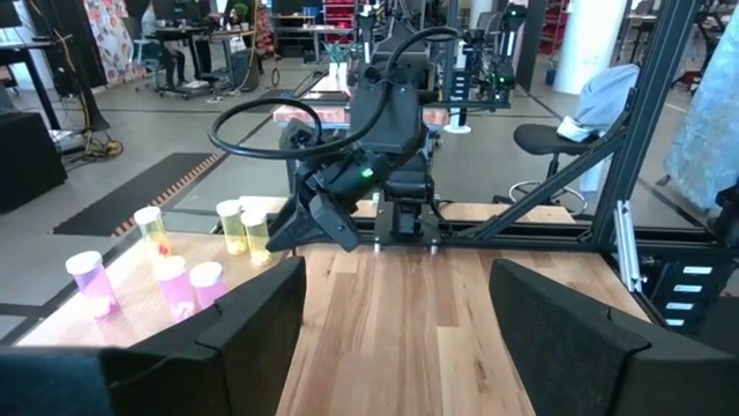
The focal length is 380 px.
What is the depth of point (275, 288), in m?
0.082
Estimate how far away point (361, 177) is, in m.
0.354
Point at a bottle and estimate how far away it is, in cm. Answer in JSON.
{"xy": [229, 207], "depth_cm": 42.7}
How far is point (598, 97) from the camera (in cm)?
201.0
